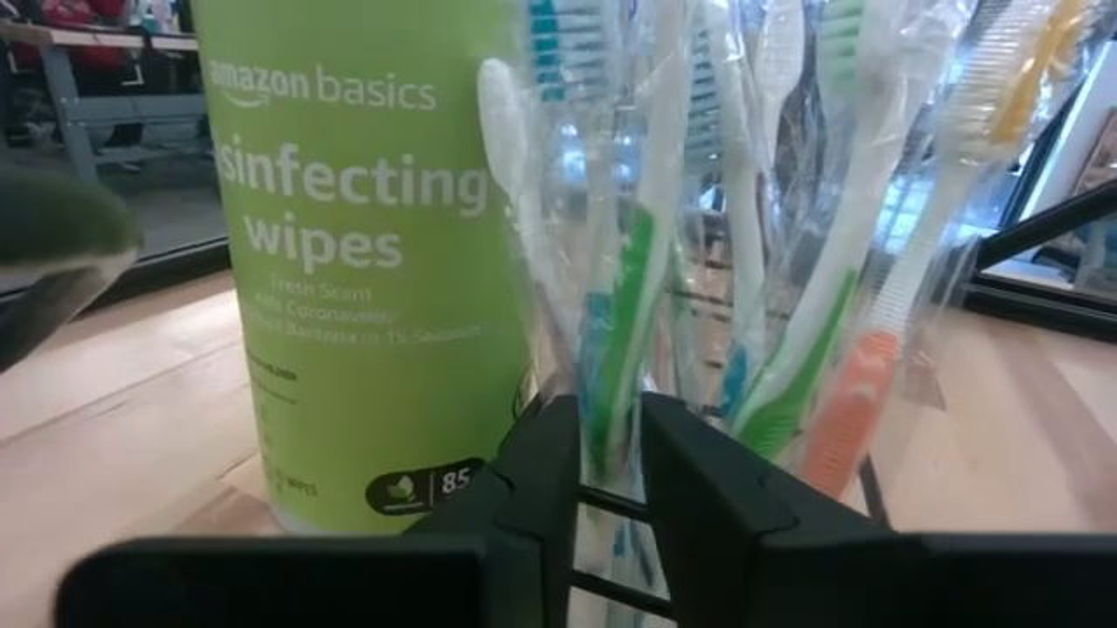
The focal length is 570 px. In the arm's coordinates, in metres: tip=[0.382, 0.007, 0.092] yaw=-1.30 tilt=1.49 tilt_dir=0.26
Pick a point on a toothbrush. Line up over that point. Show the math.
Toothbrush: at (774, 400)
Spot straight below the gripper: (614, 417)
Offset right in the picture: about 0.025 m
Offset up in the picture: about -0.009 m, ignoring height (the point only appears above the landing spot because of the viewpoint)
Picture right, in the arm's axes = (cos(yaw), sin(yaw)) = (cos(-1.30), sin(-1.30)) = (0.267, -0.964)
Picture up, in the arm's axes = (-sin(yaw), cos(yaw)) = (0.964, 0.267)
Move = offset right * picture right + offset up * picture up = 0.025 * (0.267, -0.964) + (-0.009) * (0.964, 0.267) = (-0.002, -0.027) m
New position = tip + move = (0.382, 0.007) + (-0.002, -0.027) = (0.380, -0.020) m
Distance to move = sqrt((-0.002)^2 + (-0.027)^2) = 0.027 m
Lined up already (within 0.02 m)? 0.027 >= 0.02, so no
